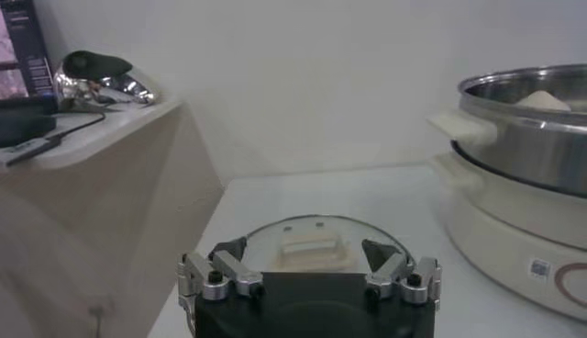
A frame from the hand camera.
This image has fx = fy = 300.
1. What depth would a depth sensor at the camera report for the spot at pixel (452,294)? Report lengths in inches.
14.1
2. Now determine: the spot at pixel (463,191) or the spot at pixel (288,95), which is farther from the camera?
spot at pixel (288,95)
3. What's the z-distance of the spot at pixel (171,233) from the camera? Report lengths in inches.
31.2
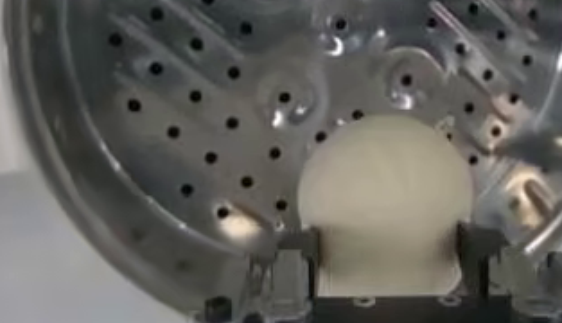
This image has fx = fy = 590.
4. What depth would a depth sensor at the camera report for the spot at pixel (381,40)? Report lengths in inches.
12.6
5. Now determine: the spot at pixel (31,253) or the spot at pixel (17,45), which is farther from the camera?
spot at pixel (31,253)
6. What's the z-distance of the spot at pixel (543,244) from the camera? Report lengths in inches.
11.7
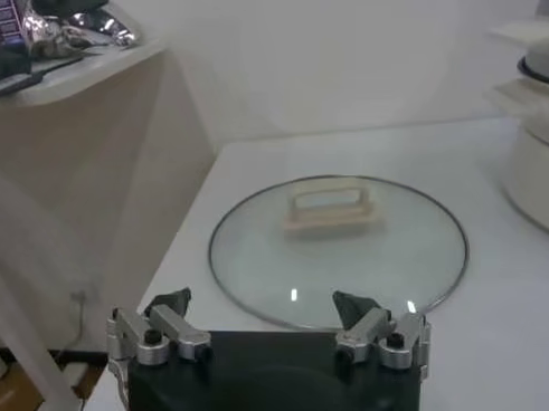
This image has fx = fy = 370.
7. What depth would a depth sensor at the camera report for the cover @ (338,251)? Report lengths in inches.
15.8
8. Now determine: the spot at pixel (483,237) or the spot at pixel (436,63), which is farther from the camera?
spot at pixel (436,63)
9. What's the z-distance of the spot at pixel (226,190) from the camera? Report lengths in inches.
21.6
